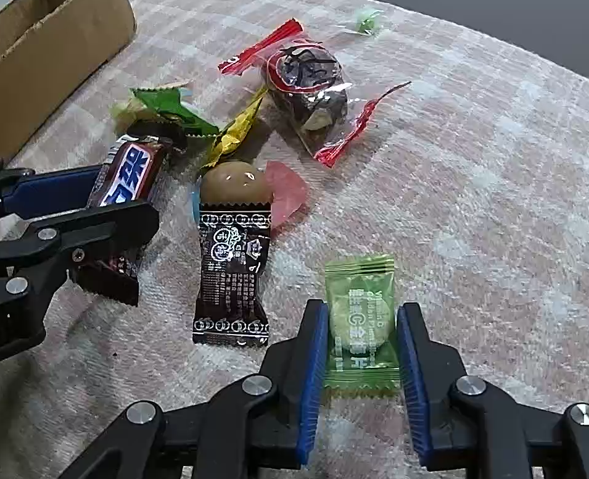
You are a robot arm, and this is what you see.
<question>Compute the depth of the bar seen at (130, 173) in camera coordinates. Report lengths in cm. Use a full sentence.</question>
<answer>The bar seen at (130, 173) has a depth from the camera of 15.1 cm.</answer>
<question>Judging from the image, how far is the bar seen at (130, 173) from the small green candy packet seen at (359, 327)? Report lengths in cm. Use a full sentence.</question>
<answer>Measured point to point, the bar seen at (130, 173) and the small green candy packet seen at (359, 327) are 11.2 cm apart.</answer>
<question>the small green candy packet seen at (359, 327) further than 5 cm from cam
Return a boolean.</question>
<answer>True</answer>
<question>depth of the surface at (483, 356)
Report lengths in cm. Use a full sentence.</question>
<answer>Measured from the camera, the surface at (483, 356) is 11.4 cm away.</answer>
<question>How much distance separates the camera from the surface at (404, 355)? Report lengths in cm. Tell me briefly.</question>
<answer>The surface at (404, 355) sits 9.7 cm from the camera.</answer>
<question>Estimate the camera's range to the surface at (295, 187). Report lengths in cm. Use a full sentence.</question>
<answer>In camera coordinates, the surface at (295, 187) has a depth of 14.6 cm.</answer>
<question>please estimate depth for the surface at (459, 327)
Report lengths in cm. Use a full sentence.</question>
<answer>Judging by eye, the surface at (459, 327) is 12.0 cm from the camera.</answer>
<question>Estimate depth: the surface at (419, 233). Report lengths in cm. Use a full sentence.</question>
<answer>The distance between the lens and the surface at (419, 233) is 13.9 cm.</answer>
